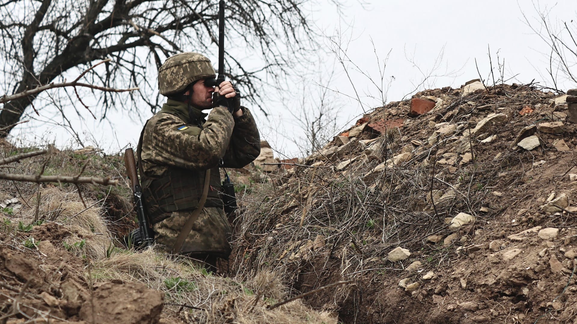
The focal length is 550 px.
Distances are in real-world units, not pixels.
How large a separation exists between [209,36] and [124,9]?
1879 millimetres

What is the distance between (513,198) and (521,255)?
63cm

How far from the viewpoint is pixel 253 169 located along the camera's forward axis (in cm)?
769

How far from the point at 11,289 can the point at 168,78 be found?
2.28 meters

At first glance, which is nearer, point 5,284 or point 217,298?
point 5,284

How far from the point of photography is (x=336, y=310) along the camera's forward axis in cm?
374

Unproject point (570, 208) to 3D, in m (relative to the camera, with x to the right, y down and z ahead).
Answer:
(1.81, 0.30, 3.49)

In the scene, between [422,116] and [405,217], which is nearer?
[405,217]

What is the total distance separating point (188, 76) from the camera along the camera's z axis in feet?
14.0

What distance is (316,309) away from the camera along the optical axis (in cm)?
383

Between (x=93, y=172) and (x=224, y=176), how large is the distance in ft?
8.15

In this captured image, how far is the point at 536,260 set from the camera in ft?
10.6

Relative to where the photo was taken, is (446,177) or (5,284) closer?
(5,284)

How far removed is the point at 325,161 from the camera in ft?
18.3

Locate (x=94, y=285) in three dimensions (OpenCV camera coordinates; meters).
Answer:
(-1.00, 0.64, 2.82)

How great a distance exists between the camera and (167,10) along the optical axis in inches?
418

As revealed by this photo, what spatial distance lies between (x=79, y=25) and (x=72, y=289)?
29.9 ft

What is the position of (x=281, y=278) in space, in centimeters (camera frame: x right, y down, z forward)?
(-5, 85, 400)

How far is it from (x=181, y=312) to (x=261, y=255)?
163 cm

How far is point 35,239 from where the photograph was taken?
11.5 feet

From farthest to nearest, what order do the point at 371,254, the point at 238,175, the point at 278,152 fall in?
the point at 238,175 > the point at 278,152 > the point at 371,254

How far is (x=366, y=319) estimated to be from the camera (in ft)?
11.9

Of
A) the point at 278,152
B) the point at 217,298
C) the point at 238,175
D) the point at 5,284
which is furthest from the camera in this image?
the point at 238,175
